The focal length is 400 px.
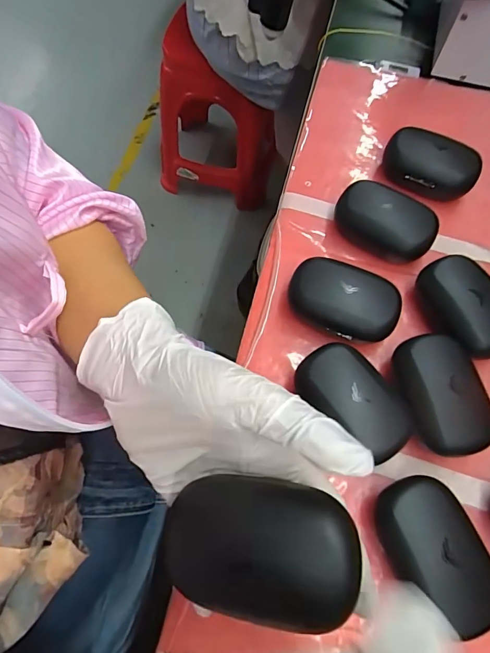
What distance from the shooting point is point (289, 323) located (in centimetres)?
33.3

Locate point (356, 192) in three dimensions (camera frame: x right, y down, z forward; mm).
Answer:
(98, -117, 347)

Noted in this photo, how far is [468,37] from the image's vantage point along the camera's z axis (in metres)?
0.42

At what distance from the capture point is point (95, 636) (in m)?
0.33

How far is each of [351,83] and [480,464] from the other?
39.1cm

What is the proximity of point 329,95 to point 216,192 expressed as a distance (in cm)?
91.9

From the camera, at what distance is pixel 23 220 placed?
7.50 inches

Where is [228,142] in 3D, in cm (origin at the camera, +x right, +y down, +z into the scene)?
(-6.0, -67.5, 145.6)

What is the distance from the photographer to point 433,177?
0.36 m

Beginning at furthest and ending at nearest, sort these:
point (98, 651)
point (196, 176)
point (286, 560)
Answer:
1. point (196, 176)
2. point (98, 651)
3. point (286, 560)

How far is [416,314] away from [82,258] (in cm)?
26.3

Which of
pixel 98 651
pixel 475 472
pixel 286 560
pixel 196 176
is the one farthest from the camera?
pixel 196 176

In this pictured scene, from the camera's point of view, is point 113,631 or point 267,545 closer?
point 267,545

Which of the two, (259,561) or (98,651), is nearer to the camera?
(259,561)

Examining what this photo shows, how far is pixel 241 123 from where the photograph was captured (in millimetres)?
1128

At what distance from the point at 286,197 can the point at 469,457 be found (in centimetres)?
27.0

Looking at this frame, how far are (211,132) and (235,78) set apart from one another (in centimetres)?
65.2

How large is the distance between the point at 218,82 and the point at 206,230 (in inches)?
20.33

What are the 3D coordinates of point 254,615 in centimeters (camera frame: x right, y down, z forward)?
(0.4, 12.4, 17.1)

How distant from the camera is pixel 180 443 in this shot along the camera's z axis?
18.9 cm

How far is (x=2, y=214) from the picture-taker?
0.594ft

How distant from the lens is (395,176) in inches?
14.83

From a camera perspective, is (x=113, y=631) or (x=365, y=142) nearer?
(x=113, y=631)
